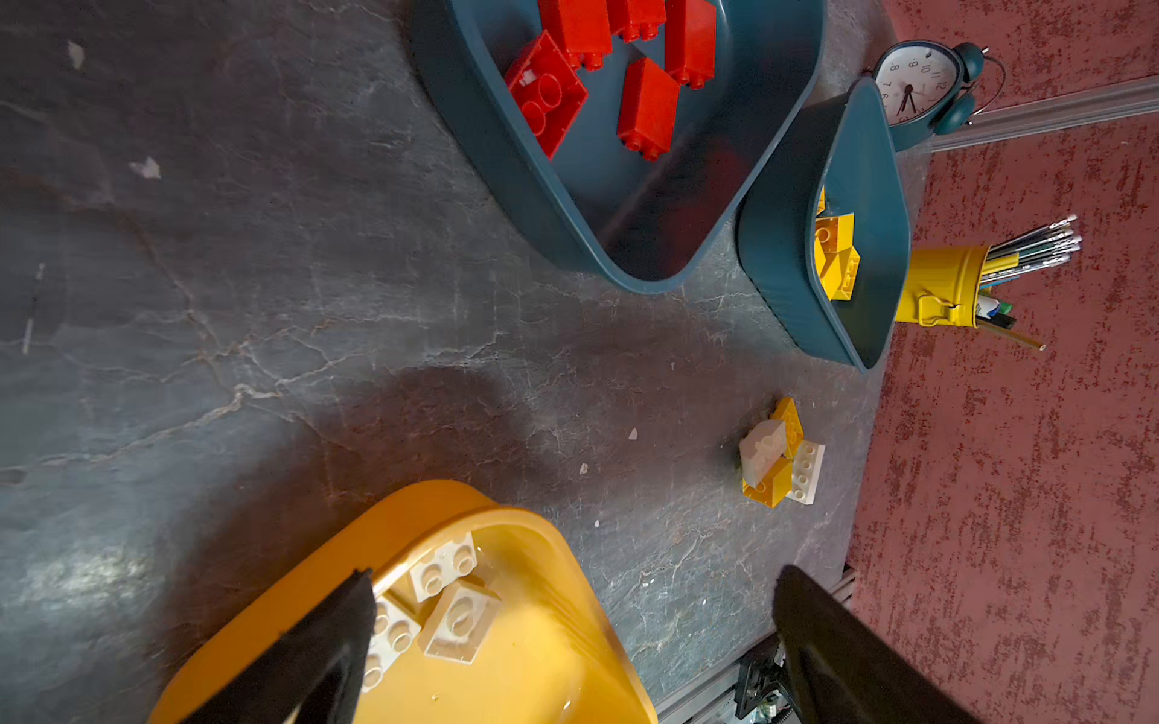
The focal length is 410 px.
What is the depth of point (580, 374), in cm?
25.4
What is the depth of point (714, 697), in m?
0.44
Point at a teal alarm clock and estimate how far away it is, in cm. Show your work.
Pixel: (927, 76)
Opposite edges: (929, 41), (956, 130)
Apparent span = sqrt((956 - 929)**2 + (130 - 41)**2) = 93 px
Actual span ~ 9.2 cm
Depth = focal length * actual span / apparent span = 410 * 9.2 / 93 = 40.6 cm
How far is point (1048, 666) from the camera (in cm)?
56.1
